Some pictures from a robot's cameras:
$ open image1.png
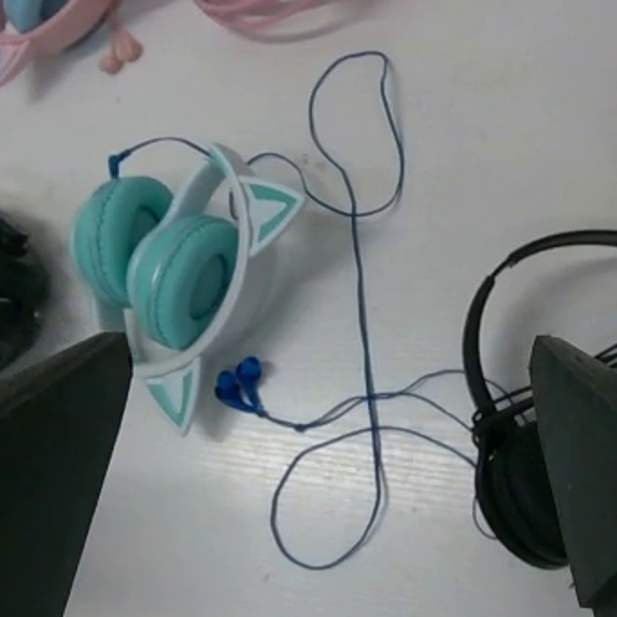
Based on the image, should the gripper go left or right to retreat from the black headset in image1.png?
left
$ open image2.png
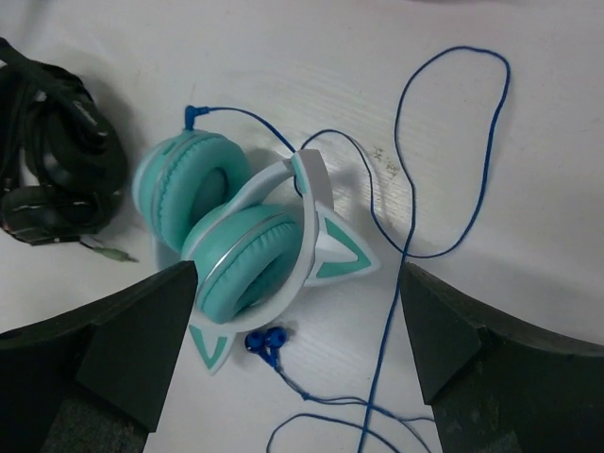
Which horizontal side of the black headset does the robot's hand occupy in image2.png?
right
